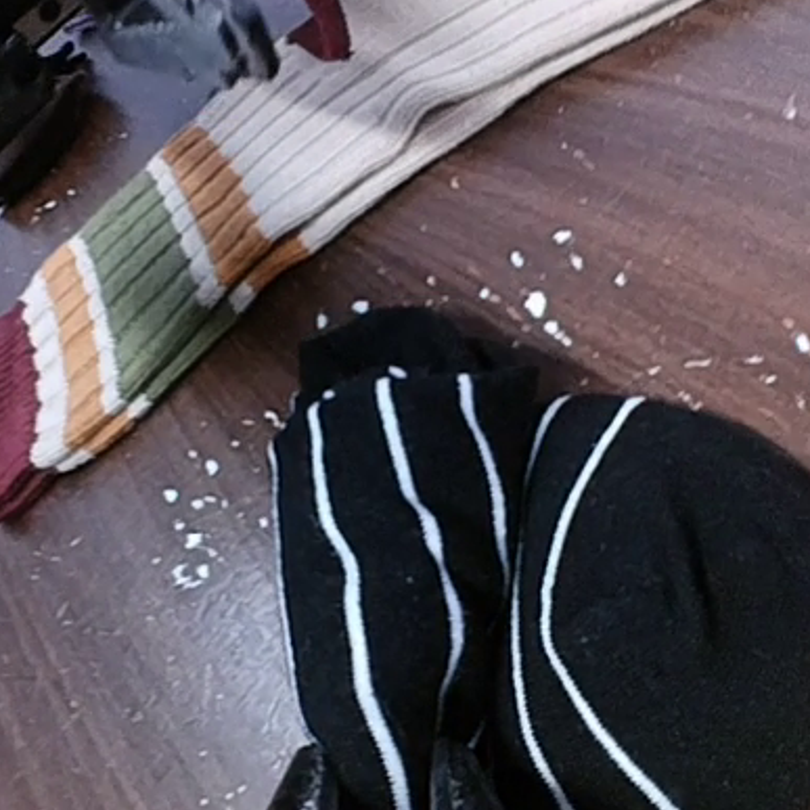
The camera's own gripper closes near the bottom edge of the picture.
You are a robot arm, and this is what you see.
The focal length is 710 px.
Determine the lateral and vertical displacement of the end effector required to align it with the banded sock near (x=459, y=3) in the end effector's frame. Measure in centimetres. right: 2.0, up: 11.5
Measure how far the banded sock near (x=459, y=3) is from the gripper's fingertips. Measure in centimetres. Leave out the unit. 17.1
